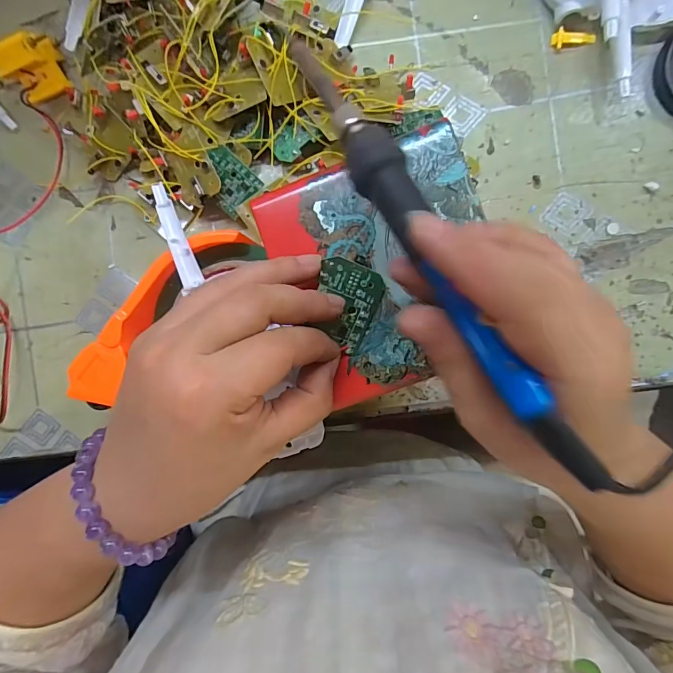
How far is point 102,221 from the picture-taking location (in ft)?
1.038

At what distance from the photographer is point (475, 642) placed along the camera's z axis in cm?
18.5

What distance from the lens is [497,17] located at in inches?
11.09

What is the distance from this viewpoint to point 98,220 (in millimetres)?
316

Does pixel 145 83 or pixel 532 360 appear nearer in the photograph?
pixel 532 360

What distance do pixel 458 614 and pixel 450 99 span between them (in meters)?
0.312

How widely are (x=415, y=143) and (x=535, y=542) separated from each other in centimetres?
29.1

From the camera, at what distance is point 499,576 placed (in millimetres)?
221

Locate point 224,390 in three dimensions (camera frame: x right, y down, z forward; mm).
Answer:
(-39, 19, 143)

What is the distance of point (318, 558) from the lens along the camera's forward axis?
0.245m

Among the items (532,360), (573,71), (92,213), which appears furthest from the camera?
(92,213)

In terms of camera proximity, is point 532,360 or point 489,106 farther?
point 489,106

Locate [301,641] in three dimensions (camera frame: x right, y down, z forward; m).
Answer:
(-0.016, 0.141, 0.189)

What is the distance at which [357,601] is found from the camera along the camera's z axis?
0.213 meters

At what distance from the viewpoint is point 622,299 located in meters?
0.273

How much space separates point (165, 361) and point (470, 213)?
5.96 inches

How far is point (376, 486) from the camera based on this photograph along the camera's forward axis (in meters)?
0.313

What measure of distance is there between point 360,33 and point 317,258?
0.676ft

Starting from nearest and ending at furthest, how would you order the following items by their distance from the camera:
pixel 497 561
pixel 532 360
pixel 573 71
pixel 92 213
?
pixel 532 360
pixel 497 561
pixel 573 71
pixel 92 213

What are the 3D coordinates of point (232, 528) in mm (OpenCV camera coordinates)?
(-83, 152, 324)

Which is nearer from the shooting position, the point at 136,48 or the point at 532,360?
the point at 532,360

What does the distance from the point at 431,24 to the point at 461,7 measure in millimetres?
22
